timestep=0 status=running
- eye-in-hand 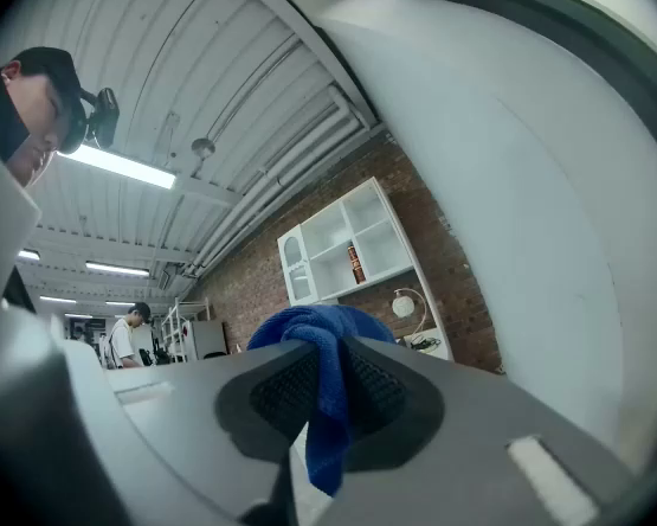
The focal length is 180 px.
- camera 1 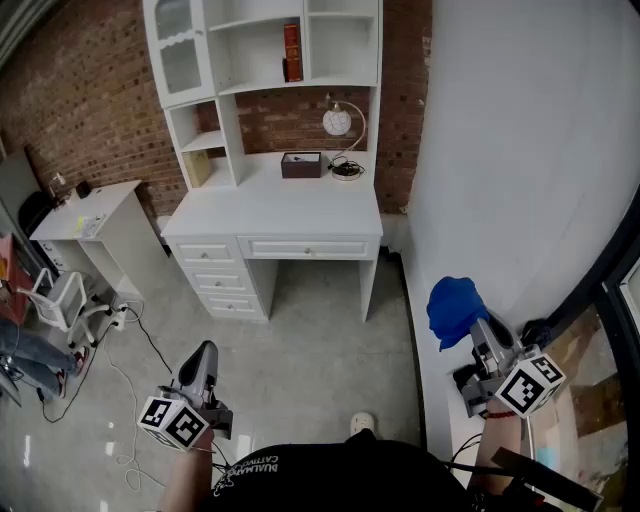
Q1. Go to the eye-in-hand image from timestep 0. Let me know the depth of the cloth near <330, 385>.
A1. 0.10 m

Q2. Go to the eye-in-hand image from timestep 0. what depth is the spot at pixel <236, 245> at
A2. 2.71 m

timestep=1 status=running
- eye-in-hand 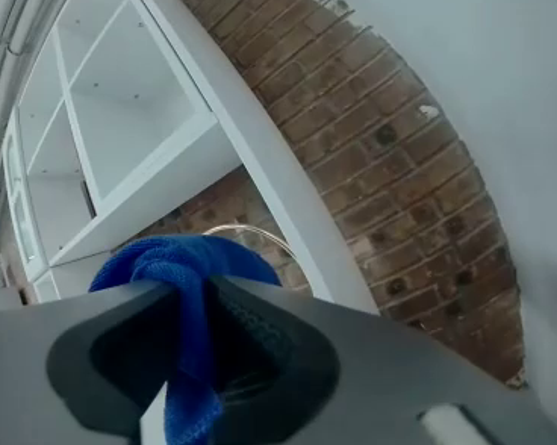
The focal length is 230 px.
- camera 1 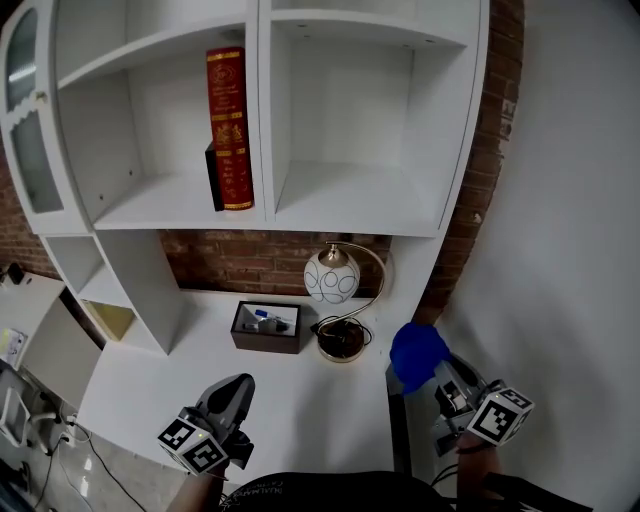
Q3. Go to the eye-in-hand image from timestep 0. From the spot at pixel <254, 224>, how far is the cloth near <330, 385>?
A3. 2.60 m

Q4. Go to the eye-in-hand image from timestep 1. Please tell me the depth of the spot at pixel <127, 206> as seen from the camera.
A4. 0.34 m

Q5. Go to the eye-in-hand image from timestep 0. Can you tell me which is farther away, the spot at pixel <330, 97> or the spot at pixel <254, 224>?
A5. The spot at pixel <254, 224>

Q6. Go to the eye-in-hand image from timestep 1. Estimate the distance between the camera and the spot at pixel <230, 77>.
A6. 0.36 m

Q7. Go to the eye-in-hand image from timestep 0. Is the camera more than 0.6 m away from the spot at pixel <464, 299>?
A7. Yes

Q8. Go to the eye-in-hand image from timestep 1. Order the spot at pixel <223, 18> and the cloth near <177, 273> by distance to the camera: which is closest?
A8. The cloth near <177, 273>

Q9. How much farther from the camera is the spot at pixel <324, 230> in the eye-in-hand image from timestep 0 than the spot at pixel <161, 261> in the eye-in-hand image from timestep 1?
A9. 1.51 m

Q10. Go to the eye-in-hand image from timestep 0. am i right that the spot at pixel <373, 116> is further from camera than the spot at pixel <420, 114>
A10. Yes

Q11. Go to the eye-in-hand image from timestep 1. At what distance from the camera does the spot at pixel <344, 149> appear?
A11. 0.50 m

